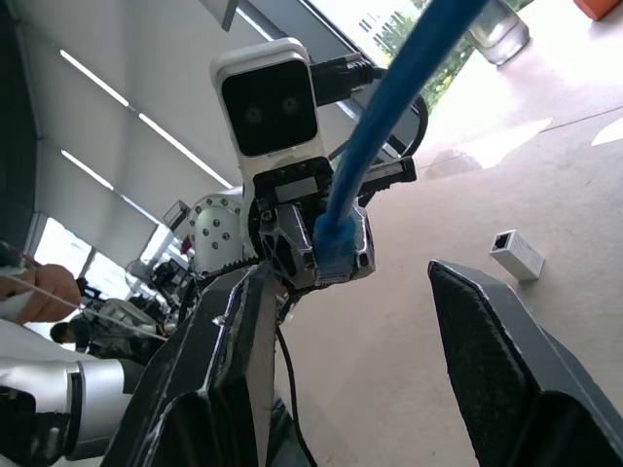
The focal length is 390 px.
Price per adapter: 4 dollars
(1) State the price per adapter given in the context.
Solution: The price per adapter is 4 dollars.
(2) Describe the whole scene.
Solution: Two dark gripper jaws frame a pale tabletop, with another robot gripper holding a blue cable above it. A small white block with a dark opening rests on the table. Ceiling lights, windows and other equipment fill the tilted background.
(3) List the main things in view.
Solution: Robot arm, gripper jaws, blue cable, small white block, table, jar
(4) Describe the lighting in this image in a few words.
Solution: Bright daylight with overexposed windows
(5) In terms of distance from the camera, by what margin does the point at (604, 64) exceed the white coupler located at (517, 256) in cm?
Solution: Around 11.2cm
